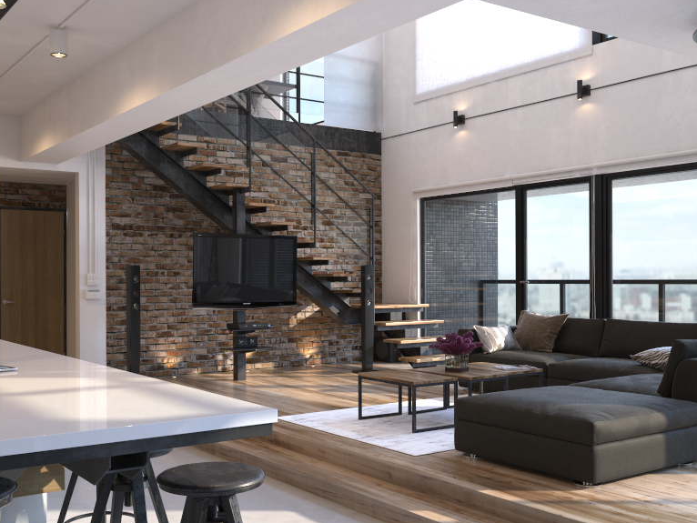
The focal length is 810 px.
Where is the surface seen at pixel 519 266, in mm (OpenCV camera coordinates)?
(1825, 60, 8693)

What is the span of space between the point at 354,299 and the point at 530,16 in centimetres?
393

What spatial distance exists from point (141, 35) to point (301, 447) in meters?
2.91

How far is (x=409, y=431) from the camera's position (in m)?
5.52

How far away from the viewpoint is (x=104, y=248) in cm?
834

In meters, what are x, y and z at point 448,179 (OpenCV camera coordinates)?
(1.17, -0.96, 9.52)

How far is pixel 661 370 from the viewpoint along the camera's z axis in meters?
6.16

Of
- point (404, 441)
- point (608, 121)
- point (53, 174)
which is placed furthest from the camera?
point (53, 174)

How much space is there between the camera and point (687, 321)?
23.5 feet

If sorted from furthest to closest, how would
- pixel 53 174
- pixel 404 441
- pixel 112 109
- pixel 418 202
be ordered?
1. pixel 418 202
2. pixel 53 174
3. pixel 112 109
4. pixel 404 441

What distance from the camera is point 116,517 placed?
10.5 feet

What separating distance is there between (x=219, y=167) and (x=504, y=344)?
3.32 meters

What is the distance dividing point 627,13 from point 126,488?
2606mm

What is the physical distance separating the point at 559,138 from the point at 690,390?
13.3ft

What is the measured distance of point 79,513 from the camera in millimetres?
4288

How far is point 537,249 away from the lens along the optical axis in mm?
8538

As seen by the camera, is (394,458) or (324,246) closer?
(394,458)

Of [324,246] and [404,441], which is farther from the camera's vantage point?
[324,246]

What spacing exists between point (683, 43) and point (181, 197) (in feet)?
20.7

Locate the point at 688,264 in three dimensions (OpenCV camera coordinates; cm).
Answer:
(298, 3, 717)

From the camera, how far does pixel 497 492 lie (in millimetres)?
3974

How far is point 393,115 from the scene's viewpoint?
1035 cm

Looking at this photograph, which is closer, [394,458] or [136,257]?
[394,458]
